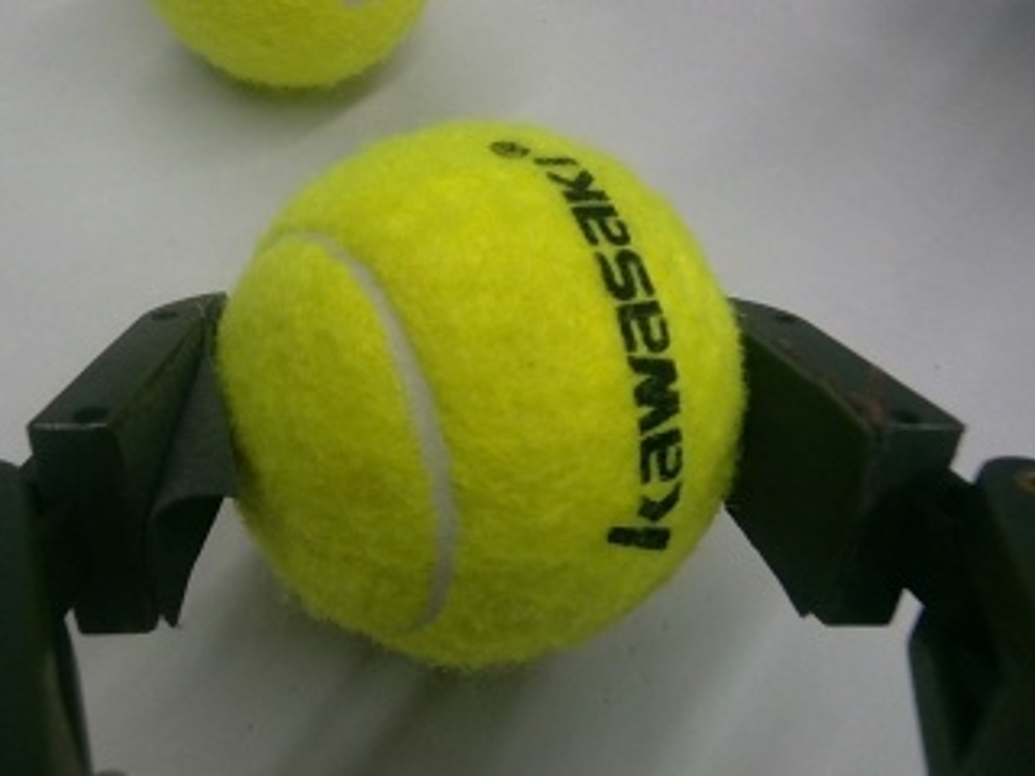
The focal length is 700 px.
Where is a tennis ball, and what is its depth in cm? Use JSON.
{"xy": [480, 337], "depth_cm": 5.8}
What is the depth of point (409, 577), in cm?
6.3
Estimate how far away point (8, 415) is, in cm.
12.1
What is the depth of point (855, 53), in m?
0.195
